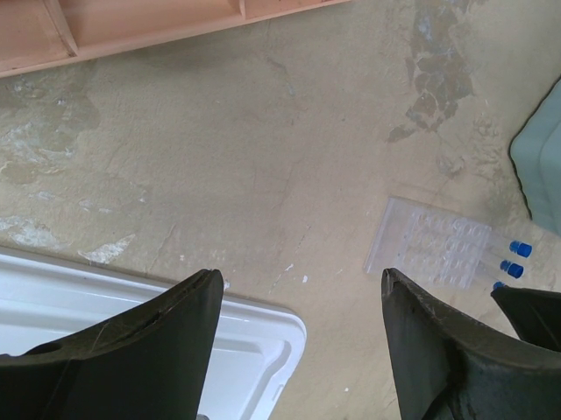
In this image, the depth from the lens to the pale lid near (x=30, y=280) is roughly 0.214 m.
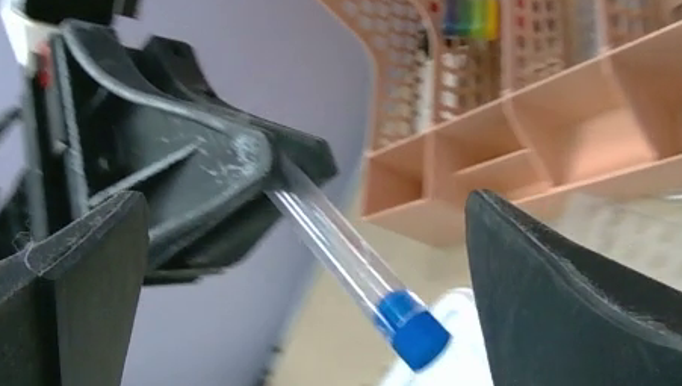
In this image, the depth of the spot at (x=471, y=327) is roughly 0.552 m.
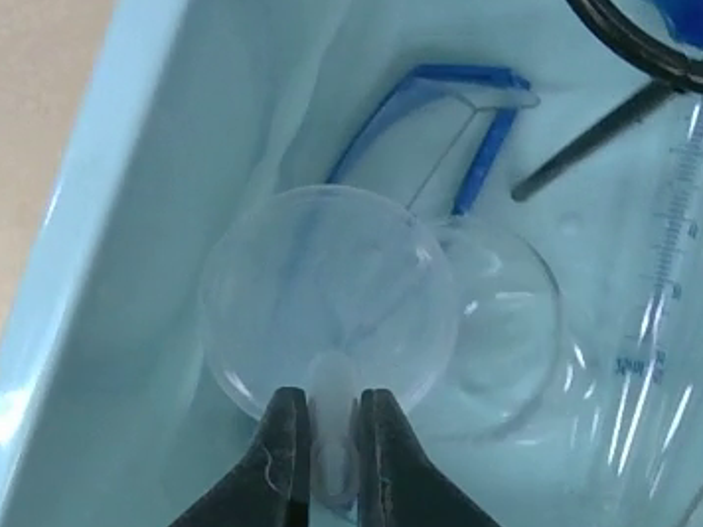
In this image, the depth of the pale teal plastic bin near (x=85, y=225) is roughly 0.142 m.
